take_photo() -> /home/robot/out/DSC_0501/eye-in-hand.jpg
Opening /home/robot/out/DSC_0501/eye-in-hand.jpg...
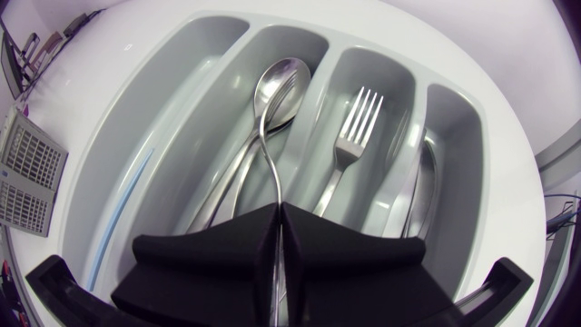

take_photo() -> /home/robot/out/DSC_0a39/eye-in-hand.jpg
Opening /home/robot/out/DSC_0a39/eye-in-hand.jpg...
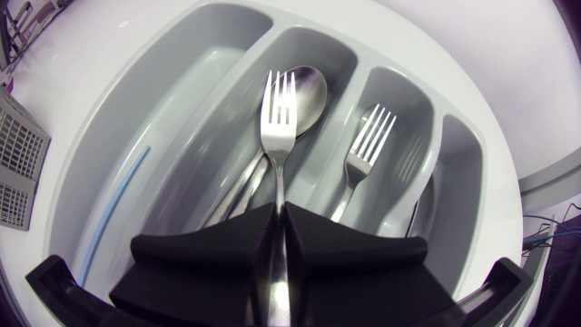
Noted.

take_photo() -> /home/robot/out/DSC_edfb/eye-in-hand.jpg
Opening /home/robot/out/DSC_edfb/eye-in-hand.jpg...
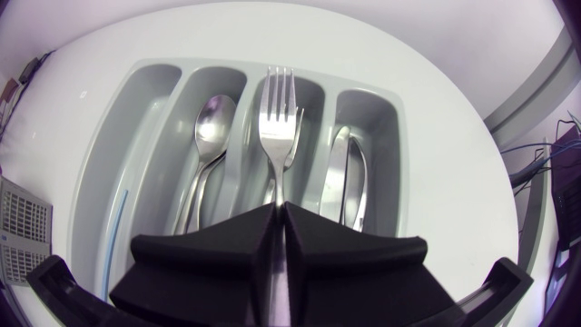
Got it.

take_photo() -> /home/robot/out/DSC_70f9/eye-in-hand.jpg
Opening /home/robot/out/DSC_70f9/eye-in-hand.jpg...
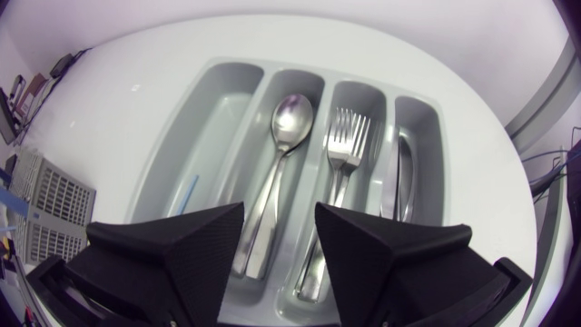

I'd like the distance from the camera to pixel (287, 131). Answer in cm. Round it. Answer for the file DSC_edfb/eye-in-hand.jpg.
12 cm
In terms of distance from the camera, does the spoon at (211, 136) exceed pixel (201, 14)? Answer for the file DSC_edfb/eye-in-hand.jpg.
nope
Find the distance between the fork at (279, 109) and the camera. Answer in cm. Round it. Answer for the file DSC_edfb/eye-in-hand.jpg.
12 cm
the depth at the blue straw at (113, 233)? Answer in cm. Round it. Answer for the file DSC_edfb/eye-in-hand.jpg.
15 cm
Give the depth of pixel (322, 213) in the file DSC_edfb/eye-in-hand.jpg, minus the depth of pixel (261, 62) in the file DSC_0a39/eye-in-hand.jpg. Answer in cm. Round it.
5 cm
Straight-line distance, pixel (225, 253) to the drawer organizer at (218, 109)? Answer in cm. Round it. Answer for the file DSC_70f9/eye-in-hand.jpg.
21 cm
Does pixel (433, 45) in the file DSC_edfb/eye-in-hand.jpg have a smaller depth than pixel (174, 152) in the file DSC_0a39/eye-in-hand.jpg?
nope
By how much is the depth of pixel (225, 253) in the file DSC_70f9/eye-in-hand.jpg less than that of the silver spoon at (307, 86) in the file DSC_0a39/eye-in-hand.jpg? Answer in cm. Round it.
5 cm
